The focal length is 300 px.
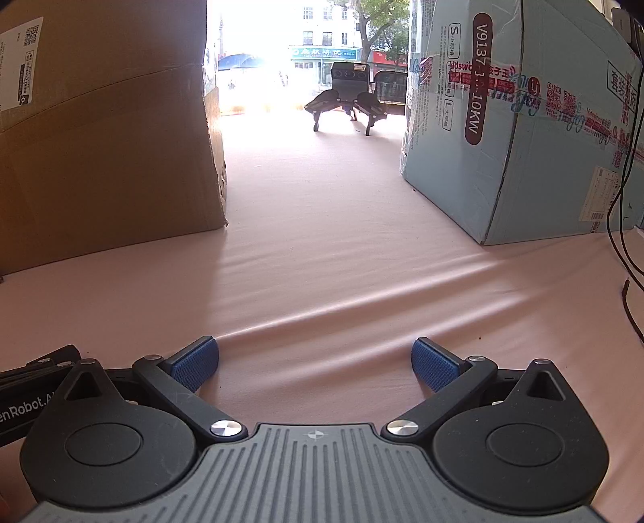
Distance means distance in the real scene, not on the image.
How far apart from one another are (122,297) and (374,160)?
0.402 m

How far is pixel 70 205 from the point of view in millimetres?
195

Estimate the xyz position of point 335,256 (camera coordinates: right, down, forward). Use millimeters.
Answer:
(17, -11, 238)

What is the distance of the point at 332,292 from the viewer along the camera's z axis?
8.05 inches

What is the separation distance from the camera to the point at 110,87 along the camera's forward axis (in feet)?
0.504

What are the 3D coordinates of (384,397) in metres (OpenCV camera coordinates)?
(0.036, 0.065, 0.140)

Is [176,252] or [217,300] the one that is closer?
[217,300]

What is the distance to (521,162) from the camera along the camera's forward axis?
20.2cm

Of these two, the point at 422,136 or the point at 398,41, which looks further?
the point at 398,41

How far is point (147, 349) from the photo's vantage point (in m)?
0.160

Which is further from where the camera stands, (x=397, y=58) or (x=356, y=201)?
(x=397, y=58)

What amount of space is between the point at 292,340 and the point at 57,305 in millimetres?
202

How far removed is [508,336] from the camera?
16.8 cm

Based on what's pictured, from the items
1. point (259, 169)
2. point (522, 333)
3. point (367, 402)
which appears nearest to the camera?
point (367, 402)

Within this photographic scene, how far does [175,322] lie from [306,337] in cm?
8.6

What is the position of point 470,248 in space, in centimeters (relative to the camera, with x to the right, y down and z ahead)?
(14.4, -2.0, 25.2)

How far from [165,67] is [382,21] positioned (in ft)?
12.757

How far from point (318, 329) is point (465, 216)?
0.636ft

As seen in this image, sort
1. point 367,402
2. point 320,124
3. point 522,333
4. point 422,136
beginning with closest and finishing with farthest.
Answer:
point 367,402 → point 522,333 → point 422,136 → point 320,124

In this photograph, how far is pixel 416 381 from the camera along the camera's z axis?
147 millimetres

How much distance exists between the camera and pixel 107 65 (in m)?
0.141

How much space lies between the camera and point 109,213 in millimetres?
221

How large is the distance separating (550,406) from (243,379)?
138 mm
